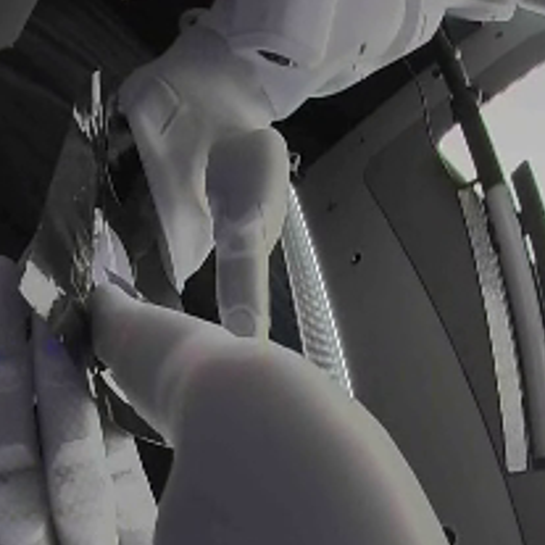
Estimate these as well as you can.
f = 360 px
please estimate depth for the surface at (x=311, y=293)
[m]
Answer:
The surface at (x=311, y=293) is at a depth of 2.34 m.
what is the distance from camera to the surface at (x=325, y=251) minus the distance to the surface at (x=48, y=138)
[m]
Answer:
Compared with the surface at (x=48, y=138), the surface at (x=325, y=251) is farther from the lens by 1.45 m.
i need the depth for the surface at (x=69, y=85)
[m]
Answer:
The surface at (x=69, y=85) appears at a camera distance of 1.31 m.
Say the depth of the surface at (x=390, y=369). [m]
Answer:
The z-distance from the camera to the surface at (x=390, y=369) is 1.70 m.
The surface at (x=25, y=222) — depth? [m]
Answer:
The camera is separated from the surface at (x=25, y=222) by 0.76 m.
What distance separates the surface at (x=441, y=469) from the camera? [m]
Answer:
The camera is separated from the surface at (x=441, y=469) by 1.31 m.
